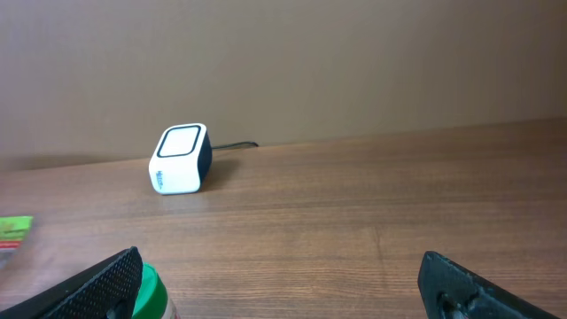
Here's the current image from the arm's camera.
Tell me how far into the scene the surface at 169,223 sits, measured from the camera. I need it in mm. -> 435 millimetres
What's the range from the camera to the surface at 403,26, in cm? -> 51.4 centimetres
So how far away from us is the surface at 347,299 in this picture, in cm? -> 28.0 centimetres
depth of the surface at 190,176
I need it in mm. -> 491 millimetres
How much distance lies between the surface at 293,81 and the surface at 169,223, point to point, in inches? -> 13.8 inches
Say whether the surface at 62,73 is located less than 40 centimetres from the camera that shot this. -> no
